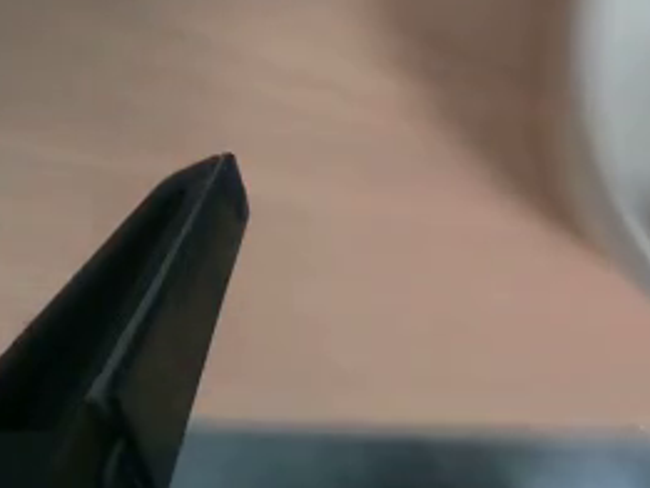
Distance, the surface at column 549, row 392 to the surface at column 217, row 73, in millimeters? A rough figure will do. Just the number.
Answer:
133
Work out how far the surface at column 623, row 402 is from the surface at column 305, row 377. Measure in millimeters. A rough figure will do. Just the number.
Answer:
98
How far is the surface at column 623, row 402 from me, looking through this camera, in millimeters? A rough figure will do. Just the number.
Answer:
243
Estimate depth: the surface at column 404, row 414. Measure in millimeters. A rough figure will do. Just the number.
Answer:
236
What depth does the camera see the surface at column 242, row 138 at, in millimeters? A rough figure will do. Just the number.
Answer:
231
